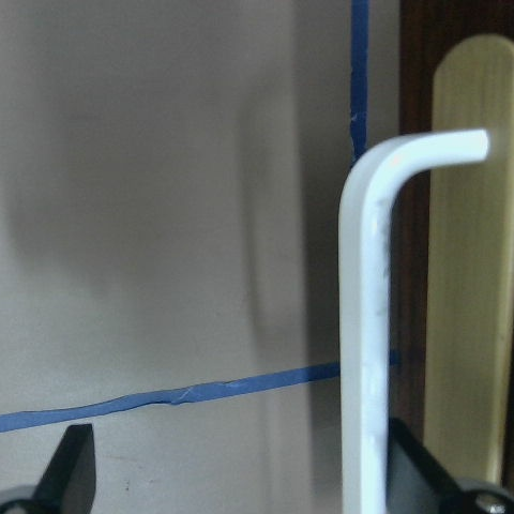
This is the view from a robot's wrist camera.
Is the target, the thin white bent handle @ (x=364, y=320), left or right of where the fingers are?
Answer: Right
